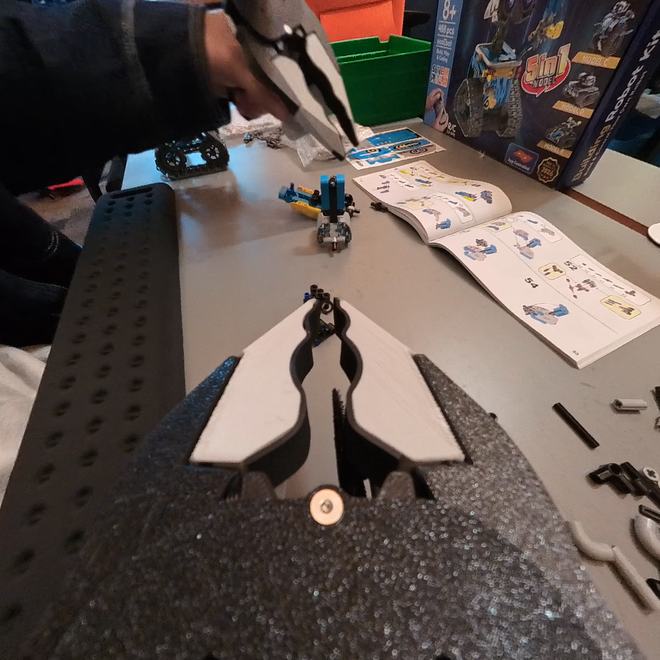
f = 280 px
Where along the depth axis is the spot at (17, 216), counting from the camera?
Answer:
Roughly 254 mm
Estimate depth: the spot at (576, 301).
Answer:
Roughly 253 mm
Under 500 mm from the camera, the spot at (26, 32)? (Y/N)
Answer:
Y
Estimate depth: the spot at (627, 472).
Answer:
Roughly 168 mm
Which is the far one, the spot at (624, 554) or the spot at (129, 466)?
Answer:
The spot at (624, 554)
